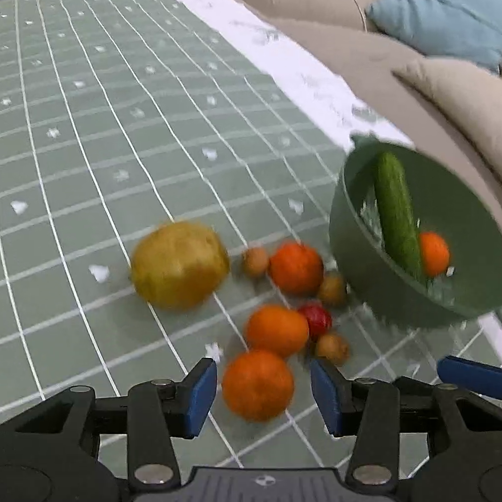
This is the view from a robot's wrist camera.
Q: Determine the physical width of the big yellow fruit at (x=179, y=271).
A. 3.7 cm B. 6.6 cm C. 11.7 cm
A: B
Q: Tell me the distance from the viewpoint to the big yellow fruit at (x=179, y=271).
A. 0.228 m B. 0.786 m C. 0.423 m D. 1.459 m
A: A
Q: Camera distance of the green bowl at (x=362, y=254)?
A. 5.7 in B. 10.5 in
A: B
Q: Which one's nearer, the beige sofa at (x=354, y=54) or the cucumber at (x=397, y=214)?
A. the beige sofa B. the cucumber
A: B
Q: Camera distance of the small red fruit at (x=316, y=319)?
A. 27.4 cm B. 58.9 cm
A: A
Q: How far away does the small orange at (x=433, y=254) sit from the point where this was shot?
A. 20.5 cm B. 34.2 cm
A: B
